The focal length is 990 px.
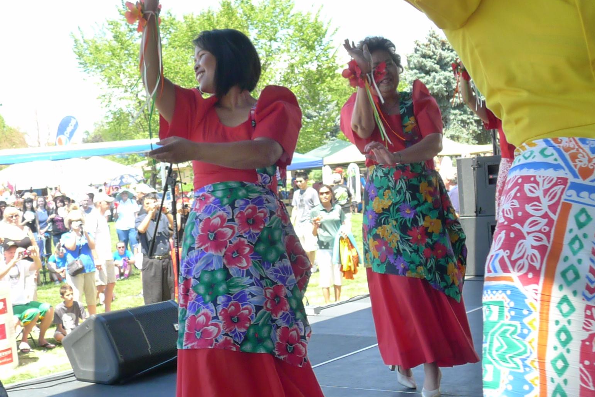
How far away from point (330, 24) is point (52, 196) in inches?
840

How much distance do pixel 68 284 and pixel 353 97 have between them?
613 cm

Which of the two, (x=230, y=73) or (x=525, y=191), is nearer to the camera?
(x=525, y=191)

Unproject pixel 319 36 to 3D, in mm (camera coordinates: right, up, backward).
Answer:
(807, 5964, -36147)

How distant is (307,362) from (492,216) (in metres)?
6.49

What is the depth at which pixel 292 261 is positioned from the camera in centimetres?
382

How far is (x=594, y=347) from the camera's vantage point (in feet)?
3.73

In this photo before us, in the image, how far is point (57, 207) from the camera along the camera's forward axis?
1577 centimetres

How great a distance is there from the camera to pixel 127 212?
569 inches

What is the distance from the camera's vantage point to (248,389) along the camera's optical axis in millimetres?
3566

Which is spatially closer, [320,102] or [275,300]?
[275,300]

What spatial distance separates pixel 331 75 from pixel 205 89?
32.9 metres

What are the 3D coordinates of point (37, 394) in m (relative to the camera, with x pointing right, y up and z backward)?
(-1.49, -1.13, -5.76)

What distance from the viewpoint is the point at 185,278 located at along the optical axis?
3.63 m

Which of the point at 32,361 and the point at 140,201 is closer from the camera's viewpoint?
the point at 32,361

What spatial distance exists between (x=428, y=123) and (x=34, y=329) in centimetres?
618

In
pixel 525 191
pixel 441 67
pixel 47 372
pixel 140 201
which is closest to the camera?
pixel 525 191

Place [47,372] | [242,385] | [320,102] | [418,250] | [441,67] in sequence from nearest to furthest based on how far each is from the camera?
[242,385], [418,250], [47,372], [441,67], [320,102]

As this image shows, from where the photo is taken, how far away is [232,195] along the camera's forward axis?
11.7 ft

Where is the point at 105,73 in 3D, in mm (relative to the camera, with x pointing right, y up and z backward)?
(-6849, 4476, -35520)

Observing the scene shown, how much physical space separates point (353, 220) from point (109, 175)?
7656mm

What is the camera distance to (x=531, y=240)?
3.89 ft

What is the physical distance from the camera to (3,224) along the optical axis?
1267 centimetres
